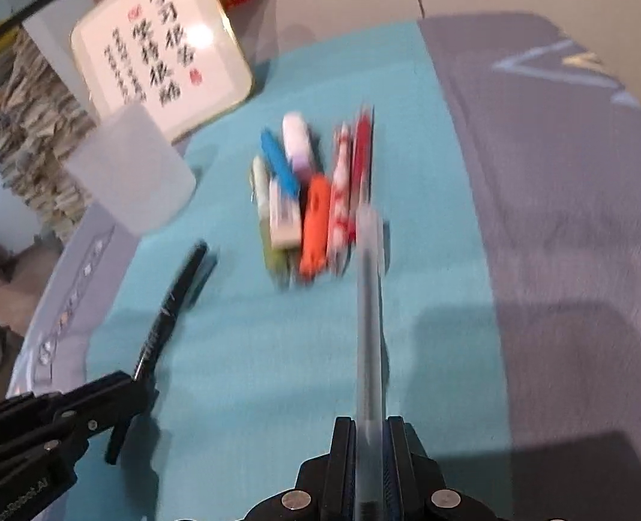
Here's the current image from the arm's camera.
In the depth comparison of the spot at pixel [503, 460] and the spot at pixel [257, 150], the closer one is the spot at pixel [503, 460].
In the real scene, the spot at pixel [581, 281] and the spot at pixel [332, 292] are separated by 11cm, point to point.
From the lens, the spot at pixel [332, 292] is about 17cm away.
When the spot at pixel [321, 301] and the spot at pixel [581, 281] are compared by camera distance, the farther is the spot at pixel [321, 301].
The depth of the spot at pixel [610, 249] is 13cm.
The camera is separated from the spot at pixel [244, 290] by 20cm.
